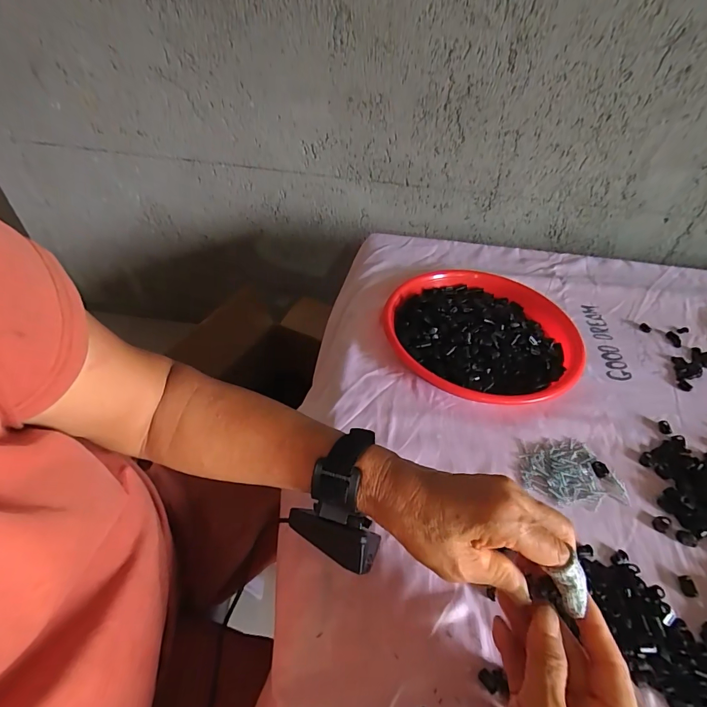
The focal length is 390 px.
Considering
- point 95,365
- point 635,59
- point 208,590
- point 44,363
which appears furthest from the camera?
point 635,59

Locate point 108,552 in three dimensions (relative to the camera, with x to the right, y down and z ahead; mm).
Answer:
(-168, 136, 270)

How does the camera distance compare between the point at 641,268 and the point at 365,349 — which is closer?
the point at 365,349

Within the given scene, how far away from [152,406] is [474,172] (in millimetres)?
778

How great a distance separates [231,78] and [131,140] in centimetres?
27.2

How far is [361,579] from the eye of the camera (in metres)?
0.32

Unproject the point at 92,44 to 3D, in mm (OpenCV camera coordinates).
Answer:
(-482, -569, 724)

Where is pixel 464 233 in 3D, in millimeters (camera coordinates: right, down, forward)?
(258, -281, 914)

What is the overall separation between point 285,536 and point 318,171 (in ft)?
2.46

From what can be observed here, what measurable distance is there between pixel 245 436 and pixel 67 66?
34.78 inches

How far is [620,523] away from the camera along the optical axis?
1.212 ft

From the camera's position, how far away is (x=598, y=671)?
232mm

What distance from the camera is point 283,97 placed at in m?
0.75

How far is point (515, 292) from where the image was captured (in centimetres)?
59.2

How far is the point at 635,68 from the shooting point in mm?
673

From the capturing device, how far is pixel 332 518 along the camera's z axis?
298 mm

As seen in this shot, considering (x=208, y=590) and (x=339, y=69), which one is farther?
(x=339, y=69)

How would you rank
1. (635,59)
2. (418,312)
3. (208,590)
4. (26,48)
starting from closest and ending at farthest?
(208,590) → (418,312) → (635,59) → (26,48)

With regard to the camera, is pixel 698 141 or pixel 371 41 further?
pixel 698 141

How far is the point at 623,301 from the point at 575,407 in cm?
26.3

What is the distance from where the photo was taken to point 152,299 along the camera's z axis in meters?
1.06

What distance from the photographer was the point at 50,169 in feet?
2.97

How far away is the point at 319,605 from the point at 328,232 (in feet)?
2.65
